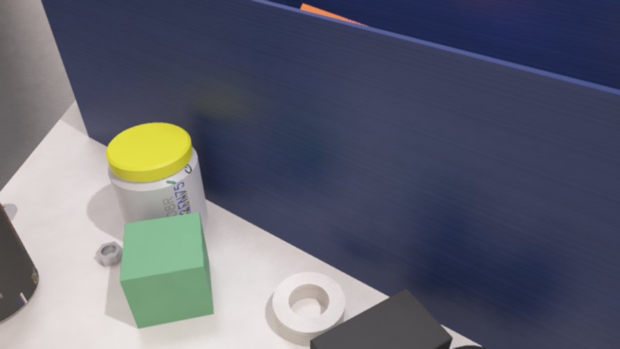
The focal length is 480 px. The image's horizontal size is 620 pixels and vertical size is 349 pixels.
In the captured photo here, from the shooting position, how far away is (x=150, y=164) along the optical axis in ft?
1.240

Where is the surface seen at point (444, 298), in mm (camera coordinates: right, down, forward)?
(101, 93, 358)

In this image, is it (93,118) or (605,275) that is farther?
(93,118)

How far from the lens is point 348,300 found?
0.394m

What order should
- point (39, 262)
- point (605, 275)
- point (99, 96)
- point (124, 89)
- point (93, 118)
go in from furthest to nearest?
1. point (93, 118)
2. point (99, 96)
3. point (124, 89)
4. point (39, 262)
5. point (605, 275)

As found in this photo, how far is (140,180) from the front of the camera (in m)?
0.380

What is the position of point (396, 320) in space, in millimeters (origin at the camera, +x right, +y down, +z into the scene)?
(60, 100, 326)

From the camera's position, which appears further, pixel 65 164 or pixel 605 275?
pixel 65 164

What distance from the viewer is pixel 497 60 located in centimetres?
24.5

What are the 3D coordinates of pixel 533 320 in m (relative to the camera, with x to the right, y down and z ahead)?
(0.150, 0.097, 0.318)

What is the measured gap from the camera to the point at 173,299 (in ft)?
1.184

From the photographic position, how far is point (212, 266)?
42.2cm

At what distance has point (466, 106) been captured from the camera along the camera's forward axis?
0.265 metres

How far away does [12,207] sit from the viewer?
477 mm

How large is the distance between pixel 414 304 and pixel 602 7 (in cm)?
43.3

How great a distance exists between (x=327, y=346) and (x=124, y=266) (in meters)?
0.157

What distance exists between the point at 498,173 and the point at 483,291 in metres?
0.099

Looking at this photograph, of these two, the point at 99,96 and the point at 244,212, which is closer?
the point at 244,212

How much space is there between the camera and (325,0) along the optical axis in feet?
2.462

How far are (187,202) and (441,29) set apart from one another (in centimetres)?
44.7

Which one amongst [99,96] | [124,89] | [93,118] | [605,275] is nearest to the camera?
[605,275]

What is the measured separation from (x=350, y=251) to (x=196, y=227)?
127 mm

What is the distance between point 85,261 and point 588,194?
0.396 m
